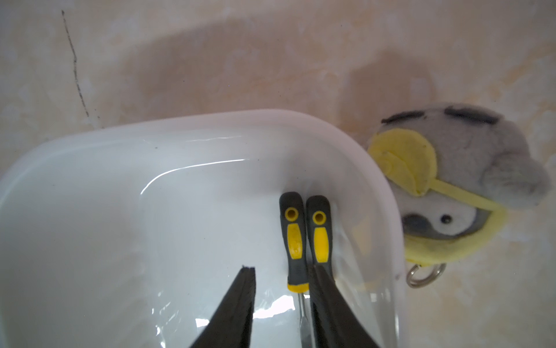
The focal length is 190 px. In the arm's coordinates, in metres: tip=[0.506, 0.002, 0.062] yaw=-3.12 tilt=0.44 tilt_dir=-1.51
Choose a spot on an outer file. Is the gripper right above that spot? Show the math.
Outer file: pixel (320, 238)
Going straight down, the gripper lands at: (281, 246)
Gap right in the picture ≈ 0.024 m
Gap up in the picture ≈ 0.010 m
Picture right, in the arm's axes = (cos(yaw), sin(yaw)) = (cos(-3.12), sin(-3.12)) = (-1.000, -0.022)
Picture up, in the arm's axes = (-sin(yaw), cos(yaw)) = (0.022, -1.000)
Move = gap right * picture right + gap up * picture up = 0.024 * (-1.000, -0.022) + 0.010 * (0.022, -1.000) = (-0.024, -0.011) m
Target = tip + move = (0.506, 0.002) + (-0.024, -0.011) = (0.482, -0.009) m
Distance to move = sqrt((-0.024)^2 + (-0.011)^2) = 0.026 m
Lined up (within 0.02 m)? 0.026 >= 0.02, so no
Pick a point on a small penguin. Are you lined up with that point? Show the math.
Small penguin: pixel (451, 180)
Going straight down, the gripper lands at: (281, 246)
Gap right in the picture ≈ 0.071 m
Gap up in the picture ≈ 0.047 m
Picture right, in the arm's axes = (cos(yaw), sin(yaw)) = (cos(-3.12), sin(-3.12)) = (-1.000, -0.022)
Picture up, in the arm's axes = (-sin(yaw), cos(yaw)) = (0.022, -1.000)
Move = gap right * picture right + gap up * picture up = 0.071 * (-1.000, -0.022) + 0.047 * (0.022, -1.000) = (-0.070, -0.049) m
Target = tip + move = (0.506, 0.002) + (-0.070, -0.049) = (0.436, -0.047) m
Distance to move = sqrt((-0.070)^2 + (-0.049)^2) = 0.085 m
Lined up (within 0.02 m)? 0.085 >= 0.02, so no
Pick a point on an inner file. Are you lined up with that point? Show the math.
Inner file: pixel (293, 238)
Going straight down, the gripper lands at: (281, 246)
Gap right in the picture ≈ 0.008 m
Gap up in the picture ≈ 0.010 m
Picture right, in the arm's axes = (cos(yaw), sin(yaw)) = (cos(-3.12), sin(-3.12)) = (-1.000, -0.022)
Picture up, in the arm's axes = (-sin(yaw), cos(yaw)) = (0.022, -1.000)
Move = gap right * picture right + gap up * picture up = 0.008 * (-1.000, -0.022) + 0.010 * (0.022, -1.000) = (-0.008, -0.010) m
Target = tip + move = (0.506, 0.002) + (-0.008, -0.010) = (0.498, -0.008) m
Distance to move = sqrt((-0.008)^2 + (-0.010)^2) = 0.013 m
Lined up (within 0.02 m)? 0.013 < 0.02, so yes
